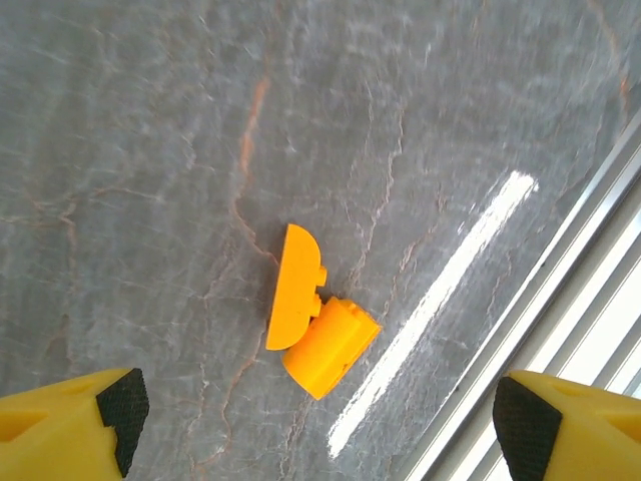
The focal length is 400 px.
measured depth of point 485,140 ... 0.23 m
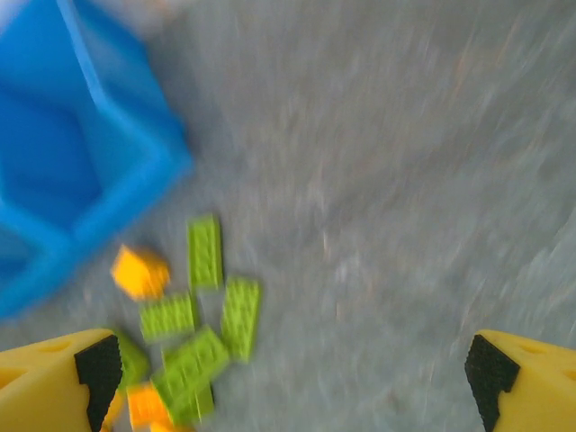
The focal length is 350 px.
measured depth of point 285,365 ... 0.29 m
